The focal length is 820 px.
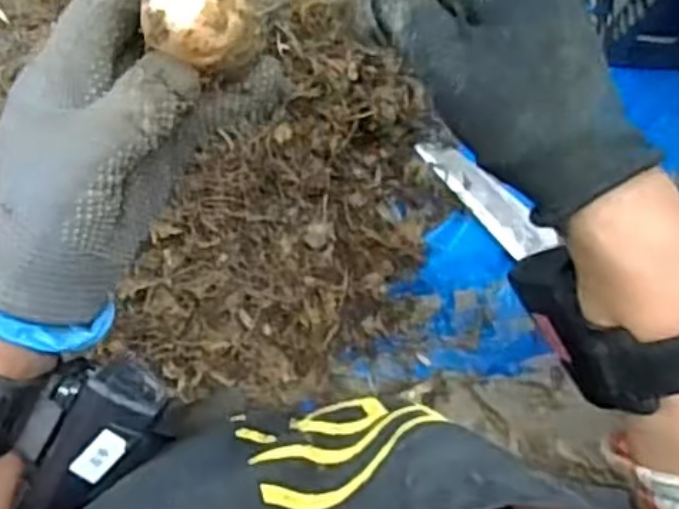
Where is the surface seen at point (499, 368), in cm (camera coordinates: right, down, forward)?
(9.3, 6.6, 53.9)

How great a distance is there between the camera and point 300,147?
0.496 m

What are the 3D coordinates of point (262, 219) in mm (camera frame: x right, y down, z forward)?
(-47, -21, 485)

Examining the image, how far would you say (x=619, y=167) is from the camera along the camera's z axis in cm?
31.3

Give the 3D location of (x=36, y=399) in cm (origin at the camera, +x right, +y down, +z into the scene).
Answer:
(-11.7, 5.6, 31.2)

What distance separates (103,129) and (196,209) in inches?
7.93

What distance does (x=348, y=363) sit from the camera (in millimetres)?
523

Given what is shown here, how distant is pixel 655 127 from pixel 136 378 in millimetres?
396

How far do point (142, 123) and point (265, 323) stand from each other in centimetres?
23.7

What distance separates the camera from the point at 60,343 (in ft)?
0.977

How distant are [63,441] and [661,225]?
0.237m

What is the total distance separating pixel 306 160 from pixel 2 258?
0.252 m

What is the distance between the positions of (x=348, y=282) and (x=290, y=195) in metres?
0.062

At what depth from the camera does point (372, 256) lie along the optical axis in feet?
1.678

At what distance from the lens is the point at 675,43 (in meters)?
0.523

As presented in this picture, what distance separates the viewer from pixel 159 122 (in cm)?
26.9

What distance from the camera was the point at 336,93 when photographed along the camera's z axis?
0.504 m

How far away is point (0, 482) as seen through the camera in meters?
0.318
